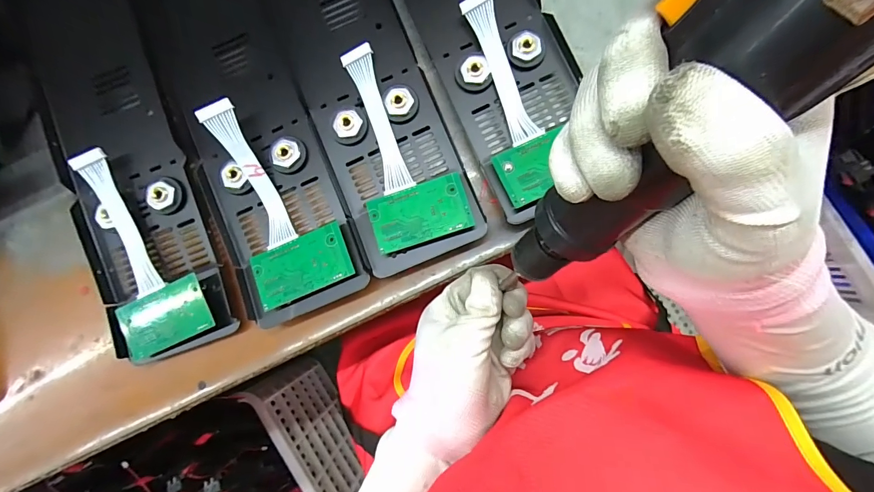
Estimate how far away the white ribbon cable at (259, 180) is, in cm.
29.6
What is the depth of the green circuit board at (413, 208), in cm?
28.9
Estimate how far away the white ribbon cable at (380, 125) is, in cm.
30.0
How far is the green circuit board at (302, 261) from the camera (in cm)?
29.2
